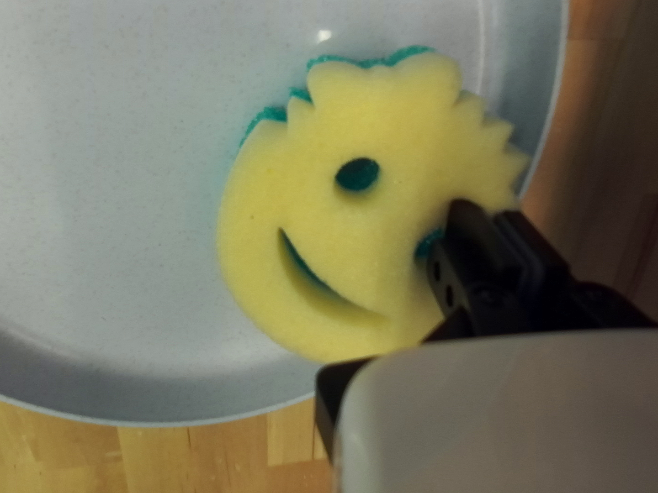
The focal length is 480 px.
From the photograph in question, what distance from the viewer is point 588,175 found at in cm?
22.5

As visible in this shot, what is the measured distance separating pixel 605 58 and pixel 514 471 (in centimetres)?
19.3

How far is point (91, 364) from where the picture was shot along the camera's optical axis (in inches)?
7.62

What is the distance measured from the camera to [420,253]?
0.526ft

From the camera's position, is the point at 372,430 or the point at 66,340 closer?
the point at 372,430

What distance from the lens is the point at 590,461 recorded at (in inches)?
2.51

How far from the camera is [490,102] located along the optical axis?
18.9 cm

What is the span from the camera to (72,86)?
15.0 cm

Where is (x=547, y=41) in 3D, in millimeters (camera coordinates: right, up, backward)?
(73, 69, -170)

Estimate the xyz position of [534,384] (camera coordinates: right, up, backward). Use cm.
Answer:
(3.0, -2.0, -7.4)

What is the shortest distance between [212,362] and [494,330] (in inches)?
5.60

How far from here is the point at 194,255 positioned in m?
0.188

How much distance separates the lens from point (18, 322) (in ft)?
0.586

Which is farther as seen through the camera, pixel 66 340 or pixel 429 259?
pixel 66 340

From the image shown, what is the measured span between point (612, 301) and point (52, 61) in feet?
0.556

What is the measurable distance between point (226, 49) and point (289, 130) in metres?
0.041

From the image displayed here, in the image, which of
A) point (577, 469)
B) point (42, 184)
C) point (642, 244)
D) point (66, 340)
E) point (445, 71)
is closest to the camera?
point (577, 469)

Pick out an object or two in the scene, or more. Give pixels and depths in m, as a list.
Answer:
- sponge (334, 223): 0.154 m
- grey plate (79, 210): 0.168 m
